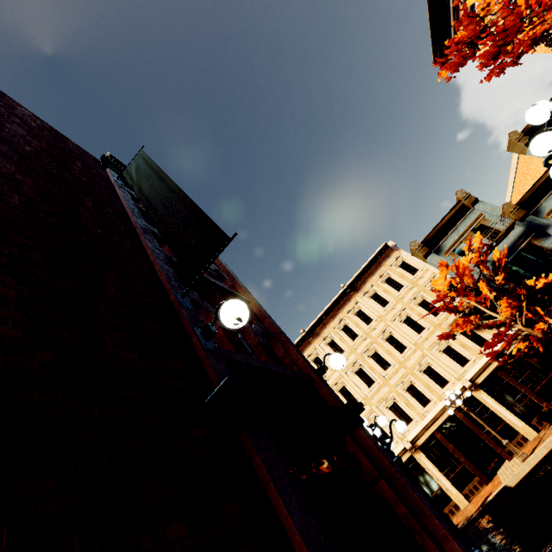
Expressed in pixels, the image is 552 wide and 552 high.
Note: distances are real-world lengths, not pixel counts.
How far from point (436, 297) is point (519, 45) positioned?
12.5 metres

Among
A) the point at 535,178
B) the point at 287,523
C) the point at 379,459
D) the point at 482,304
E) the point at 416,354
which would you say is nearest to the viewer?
the point at 287,523

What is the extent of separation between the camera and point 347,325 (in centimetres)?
2172

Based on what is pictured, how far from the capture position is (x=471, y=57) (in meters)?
10.1

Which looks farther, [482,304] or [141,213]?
[482,304]

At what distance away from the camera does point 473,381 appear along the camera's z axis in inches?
631

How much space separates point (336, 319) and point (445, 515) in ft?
55.4

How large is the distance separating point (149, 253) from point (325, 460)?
3780 millimetres

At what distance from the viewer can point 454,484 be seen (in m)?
14.9

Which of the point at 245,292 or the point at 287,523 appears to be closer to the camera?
the point at 287,523

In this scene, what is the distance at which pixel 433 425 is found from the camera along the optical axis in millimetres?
16250

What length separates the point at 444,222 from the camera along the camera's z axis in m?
20.0

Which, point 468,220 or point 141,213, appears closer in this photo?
point 141,213

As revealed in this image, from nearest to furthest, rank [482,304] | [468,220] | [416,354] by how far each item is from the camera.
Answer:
[482,304] → [416,354] → [468,220]

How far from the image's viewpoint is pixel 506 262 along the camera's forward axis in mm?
15625

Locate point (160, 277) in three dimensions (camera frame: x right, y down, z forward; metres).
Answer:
(-1.57, 0.02, 3.77)

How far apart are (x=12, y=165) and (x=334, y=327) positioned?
21013mm

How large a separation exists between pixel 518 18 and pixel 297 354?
42.7 feet

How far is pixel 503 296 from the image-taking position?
15.8 meters

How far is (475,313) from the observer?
17469 mm

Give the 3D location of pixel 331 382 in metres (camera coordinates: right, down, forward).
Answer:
(4.12, 7.89, 20.45)

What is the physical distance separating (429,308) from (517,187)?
544 inches

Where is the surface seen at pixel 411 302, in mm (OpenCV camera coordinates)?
(9767, 1891, 19844)
